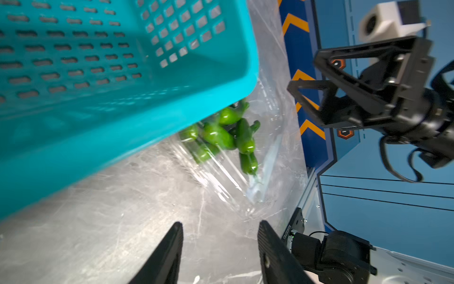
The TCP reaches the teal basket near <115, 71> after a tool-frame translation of 3.9 inches left, 2.9 inches up and 3.8 inches forward.
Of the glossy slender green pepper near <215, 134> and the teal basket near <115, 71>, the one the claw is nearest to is the glossy slender green pepper.
